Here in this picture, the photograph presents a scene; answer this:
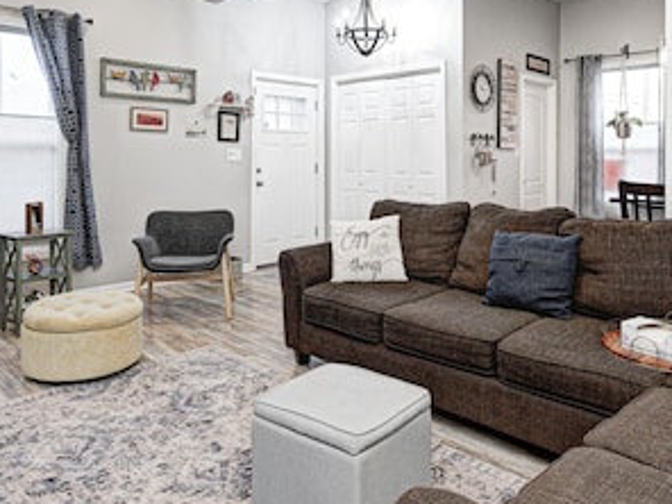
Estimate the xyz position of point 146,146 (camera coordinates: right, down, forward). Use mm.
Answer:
(-1656, -944, 5074)

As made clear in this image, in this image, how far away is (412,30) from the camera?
554 centimetres

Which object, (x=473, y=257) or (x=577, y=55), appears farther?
(x=577, y=55)

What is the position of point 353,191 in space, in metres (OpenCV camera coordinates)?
(0.18, -0.69, 6.37)

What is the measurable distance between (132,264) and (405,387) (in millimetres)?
3716

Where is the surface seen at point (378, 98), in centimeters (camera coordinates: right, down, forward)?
(43, -160, 595)

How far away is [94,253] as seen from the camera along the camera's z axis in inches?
187

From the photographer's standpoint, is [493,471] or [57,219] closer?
[493,471]

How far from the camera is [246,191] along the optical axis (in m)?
5.93

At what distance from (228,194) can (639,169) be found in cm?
439

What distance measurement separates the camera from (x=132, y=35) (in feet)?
15.8

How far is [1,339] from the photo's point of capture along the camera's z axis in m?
3.90

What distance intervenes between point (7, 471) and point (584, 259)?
8.15 ft

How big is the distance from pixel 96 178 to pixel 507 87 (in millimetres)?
3961

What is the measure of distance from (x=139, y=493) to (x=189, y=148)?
3700mm

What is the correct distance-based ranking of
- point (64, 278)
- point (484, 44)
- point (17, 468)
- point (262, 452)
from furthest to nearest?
1. point (484, 44)
2. point (64, 278)
3. point (17, 468)
4. point (262, 452)

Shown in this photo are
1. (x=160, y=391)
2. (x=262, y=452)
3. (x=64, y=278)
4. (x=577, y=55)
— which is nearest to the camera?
(x=262, y=452)

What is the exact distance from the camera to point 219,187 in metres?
5.67

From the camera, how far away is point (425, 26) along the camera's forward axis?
5.43 m

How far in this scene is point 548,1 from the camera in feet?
20.9

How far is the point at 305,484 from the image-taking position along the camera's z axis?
6.03 feet

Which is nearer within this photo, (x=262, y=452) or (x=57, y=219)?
(x=262, y=452)

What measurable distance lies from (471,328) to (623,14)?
5138mm
